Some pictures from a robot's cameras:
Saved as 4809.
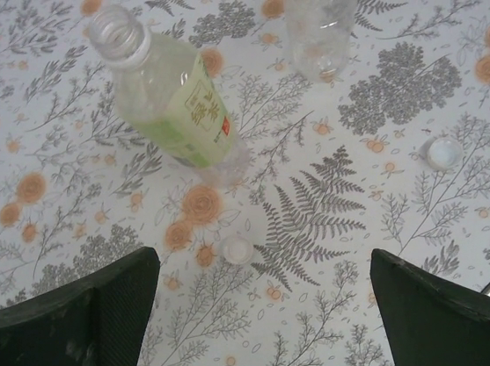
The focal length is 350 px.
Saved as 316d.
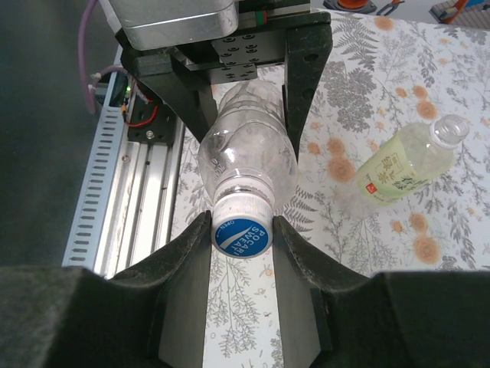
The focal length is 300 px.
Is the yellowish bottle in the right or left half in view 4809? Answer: Left.
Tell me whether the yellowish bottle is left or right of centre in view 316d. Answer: Right.
